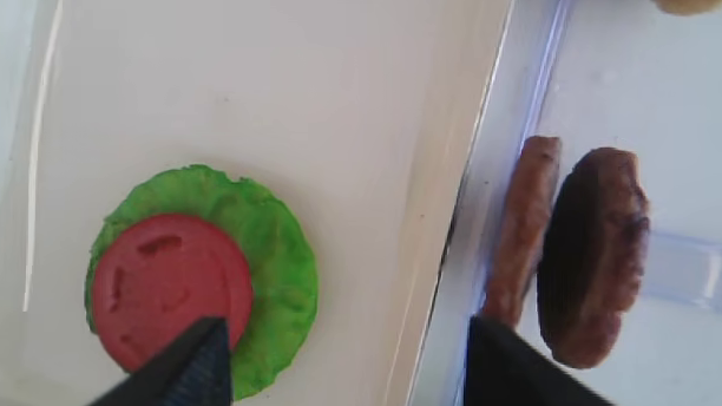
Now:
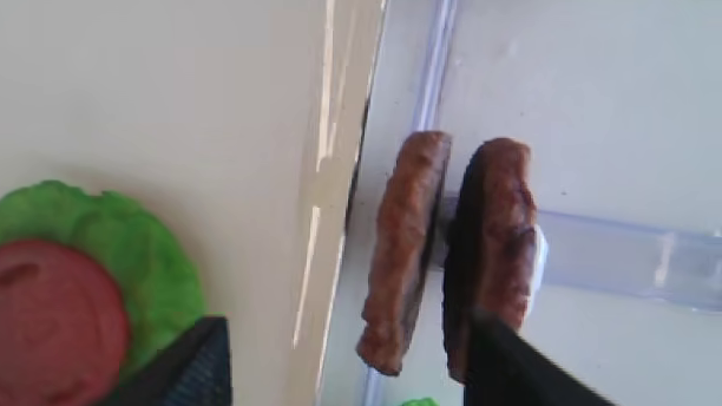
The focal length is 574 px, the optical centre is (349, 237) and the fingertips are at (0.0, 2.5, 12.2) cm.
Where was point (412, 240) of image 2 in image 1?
[539, 220]
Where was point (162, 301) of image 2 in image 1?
[283, 279]
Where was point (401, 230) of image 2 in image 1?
[529, 212]
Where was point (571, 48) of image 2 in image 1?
[664, 78]
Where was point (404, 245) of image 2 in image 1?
[531, 225]
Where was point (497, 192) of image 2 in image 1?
[613, 186]
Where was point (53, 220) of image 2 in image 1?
[197, 199]
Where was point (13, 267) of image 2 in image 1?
[158, 238]
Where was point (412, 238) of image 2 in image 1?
[539, 219]
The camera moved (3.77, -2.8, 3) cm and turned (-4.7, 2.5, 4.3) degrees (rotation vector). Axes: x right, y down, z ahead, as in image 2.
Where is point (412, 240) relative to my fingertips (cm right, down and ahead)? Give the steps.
In image 1: (539, 220)
Lens distortion: small
With the camera's turn undone = (539, 220) rotated by (4.7, -2.5, -4.3) degrees = (509, 160)
Shift in x = 509 - 412 = 97 px
Pixels from centre = 509 - 349 = 160 px
Depth = (focal length × move right - pixels from centre × move ahead) / shift = (574 × 3.77 - 160 × 3) / 97 = (2163.98 - 480) / 97 = 1683.98 / 97 = 17.4 cm
Right of the camera = (x - centre x) × depth / focal length = (412 - 349) × 17.4 / 574 = 1.9 cm
Down from the camera = (y - centre y) × depth / focal length = (240 - 237) × 17.4 / 574 = 0.1 cm
Offset = (right, down, depth) - fingertips = (1.9, 0.1, 17.4) - (0.0, 2.5, 12.2) = (1.9, -2.4, 5.2) cm
Would closing now pinch that exact spot? no
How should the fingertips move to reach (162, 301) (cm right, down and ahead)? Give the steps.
In image 1: (283, 279)
Lens distortion: small
With the camera's turn undone = (283, 279) rotated by (4.7, -2.5, -4.3) degrees = (259, 238)
Shift in x = 259 - 162 = 97 px
Pixels from centre = 259 - 349 = -90 px
Depth = (focal length × move right - pixels from centre × move ahead) / shift = (574 × 3.77 - (-90) × 3) / 97 = (2163.98 - (-270)) / 97 = 2433.98 / 97 = 25.1 cm
Right of the camera = (x - centre x) × depth / focal length = (162 - 349) × 25.1 / 574 = -8.2 cm
Down from the camera = (y - centre y) × depth / focal length = (301 - 237) × 25.1 / 574 = 2.8 cm
Offset = (right, down, depth) - fingertips = (-8.2, 2.8, 25.1) - (0.0, 2.5, 12.2) = (-8.2, 0.3, 12.9) cm
Would closing now pinch that exact spot? no
